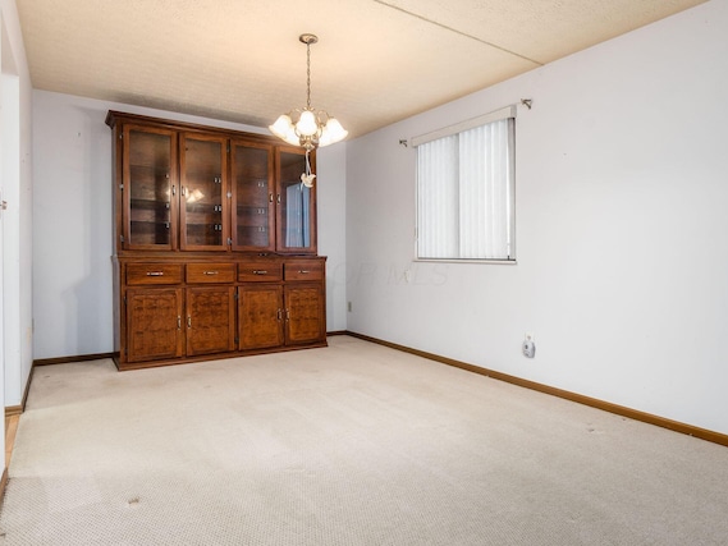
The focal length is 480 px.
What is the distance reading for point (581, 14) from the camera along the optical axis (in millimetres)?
2749

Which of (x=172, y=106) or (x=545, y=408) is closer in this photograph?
(x=545, y=408)

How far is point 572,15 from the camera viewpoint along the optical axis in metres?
2.77

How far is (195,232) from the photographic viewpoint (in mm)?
4585

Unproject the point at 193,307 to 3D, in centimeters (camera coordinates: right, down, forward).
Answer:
(-155, 32, 437)

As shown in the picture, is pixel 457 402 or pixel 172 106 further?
pixel 172 106

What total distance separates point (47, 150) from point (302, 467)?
12.5ft

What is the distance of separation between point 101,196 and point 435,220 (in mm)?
3170

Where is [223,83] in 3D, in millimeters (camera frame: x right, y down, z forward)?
(-1153, -1552, 3916)

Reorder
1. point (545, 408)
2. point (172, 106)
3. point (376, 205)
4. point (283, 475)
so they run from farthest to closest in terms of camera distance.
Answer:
point (376, 205) → point (172, 106) → point (545, 408) → point (283, 475)

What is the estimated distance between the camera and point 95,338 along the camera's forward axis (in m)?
4.50

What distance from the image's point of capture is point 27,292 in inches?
139

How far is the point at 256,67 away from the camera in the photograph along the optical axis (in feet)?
11.6

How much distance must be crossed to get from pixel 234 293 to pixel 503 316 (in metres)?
2.47

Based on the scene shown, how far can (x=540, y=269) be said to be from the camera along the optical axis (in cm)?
352

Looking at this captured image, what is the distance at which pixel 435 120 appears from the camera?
4523mm

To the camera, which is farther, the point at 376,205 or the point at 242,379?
the point at 376,205

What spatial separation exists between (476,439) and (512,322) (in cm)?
141

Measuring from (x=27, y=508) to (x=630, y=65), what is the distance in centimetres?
385

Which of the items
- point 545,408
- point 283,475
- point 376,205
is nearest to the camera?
point 283,475

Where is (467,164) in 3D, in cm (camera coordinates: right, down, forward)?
(91, -95, 417)

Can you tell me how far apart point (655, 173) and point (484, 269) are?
4.90ft

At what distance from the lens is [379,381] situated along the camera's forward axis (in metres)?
3.76
